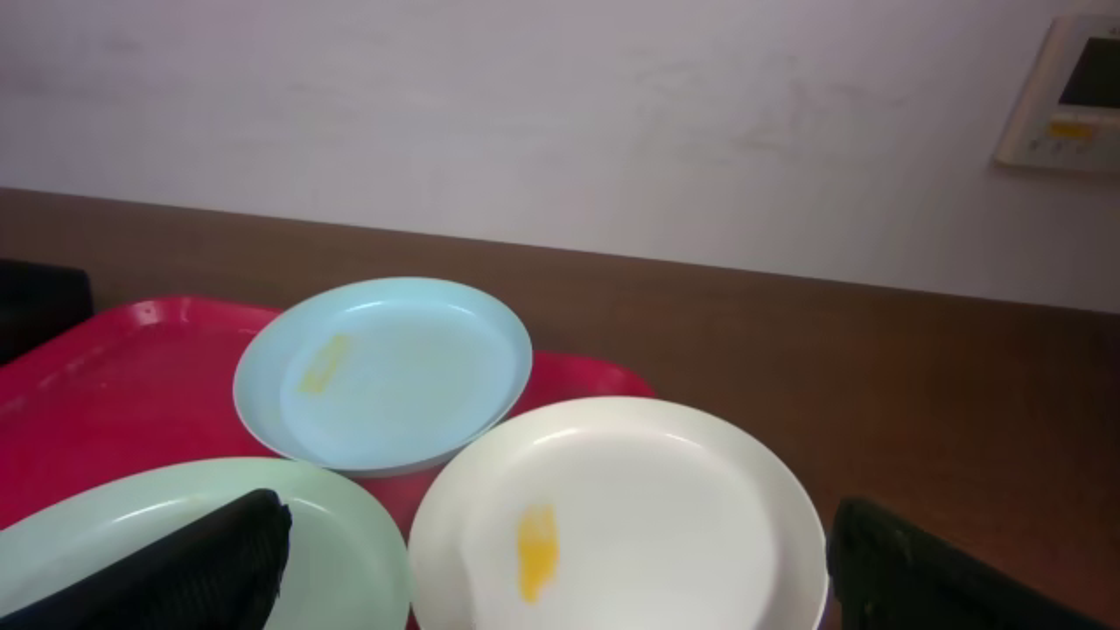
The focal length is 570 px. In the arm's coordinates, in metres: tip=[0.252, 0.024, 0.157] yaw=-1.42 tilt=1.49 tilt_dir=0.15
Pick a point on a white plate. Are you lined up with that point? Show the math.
White plate: at (690, 541)
Spot straight below the gripper: below the image
Error right in the image ≈ 0.073 m
Error up in the image ≈ 0.117 m
Image right, in the arm's axes = (cos(yaw), sin(yaw)) = (cos(-1.42), sin(-1.42)) = (0.150, -0.989)
Image up, in the arm's axes = (-sin(yaw), cos(yaw)) = (0.989, 0.150)
Move = error right × image right + error up × image up = 0.073 × (0.150, -0.989) + 0.117 × (0.989, 0.150) = (0.127, -0.055) m
Goal = tip + move = (0.252, 0.024) + (0.127, -0.055) = (0.379, -0.031) m
Length of the move = √(0.127² + (-0.055)²) = 0.138 m
Lined up (within 0.02 m)? 0.138 ≥ 0.02, so no
